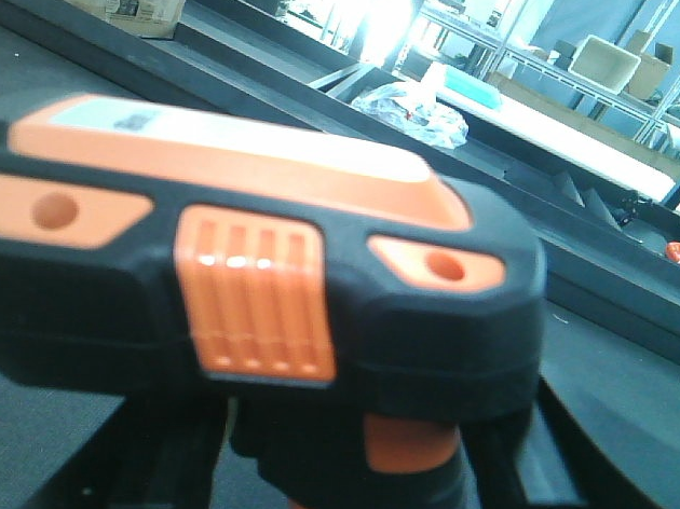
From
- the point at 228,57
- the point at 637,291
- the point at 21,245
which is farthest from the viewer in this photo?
the point at 228,57

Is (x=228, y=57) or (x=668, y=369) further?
(x=228, y=57)

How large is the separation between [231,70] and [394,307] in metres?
1.022

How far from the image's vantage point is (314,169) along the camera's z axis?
3.22 inches

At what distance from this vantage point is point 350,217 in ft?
0.244

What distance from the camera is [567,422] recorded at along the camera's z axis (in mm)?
87

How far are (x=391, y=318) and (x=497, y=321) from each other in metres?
0.014

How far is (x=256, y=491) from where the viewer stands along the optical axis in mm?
365

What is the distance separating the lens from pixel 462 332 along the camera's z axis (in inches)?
2.66

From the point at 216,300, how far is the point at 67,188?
25 mm

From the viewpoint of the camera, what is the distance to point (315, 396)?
75 millimetres

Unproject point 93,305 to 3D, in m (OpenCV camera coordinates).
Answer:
(-0.030, 0.006, 0.067)

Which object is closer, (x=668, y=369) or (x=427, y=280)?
(x=427, y=280)

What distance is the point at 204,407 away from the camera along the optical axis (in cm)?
9.9

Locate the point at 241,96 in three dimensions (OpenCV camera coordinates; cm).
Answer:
(-13.8, -22.2, 74.6)

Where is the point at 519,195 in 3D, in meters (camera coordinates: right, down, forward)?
(0.332, -0.109, 0.991)

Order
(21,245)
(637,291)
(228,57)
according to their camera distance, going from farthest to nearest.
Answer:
(228,57)
(637,291)
(21,245)

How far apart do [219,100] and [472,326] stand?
748mm

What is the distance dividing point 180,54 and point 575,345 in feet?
2.622

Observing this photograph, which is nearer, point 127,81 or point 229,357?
point 229,357

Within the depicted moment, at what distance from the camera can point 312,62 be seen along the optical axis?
65.02 inches

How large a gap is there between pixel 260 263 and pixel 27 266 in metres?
0.027

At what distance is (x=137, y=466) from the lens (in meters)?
0.090
